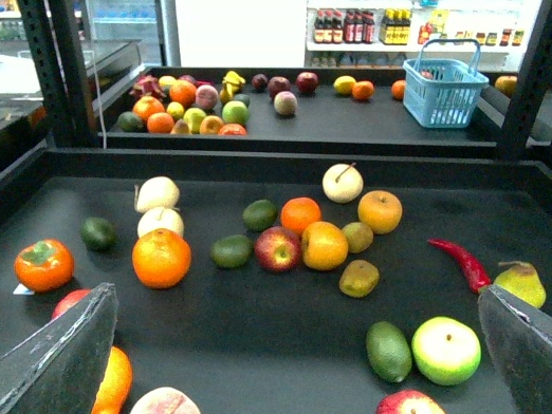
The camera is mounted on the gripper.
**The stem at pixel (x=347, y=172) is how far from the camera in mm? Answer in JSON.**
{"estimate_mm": 927}

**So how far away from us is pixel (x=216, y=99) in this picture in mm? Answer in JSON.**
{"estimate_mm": 1412}

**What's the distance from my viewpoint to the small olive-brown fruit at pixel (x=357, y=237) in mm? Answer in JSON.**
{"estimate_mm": 768}

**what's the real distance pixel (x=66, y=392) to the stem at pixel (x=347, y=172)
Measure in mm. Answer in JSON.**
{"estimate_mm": 879}

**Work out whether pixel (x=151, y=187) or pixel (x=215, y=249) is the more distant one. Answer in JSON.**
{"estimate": "pixel (x=151, y=187)"}

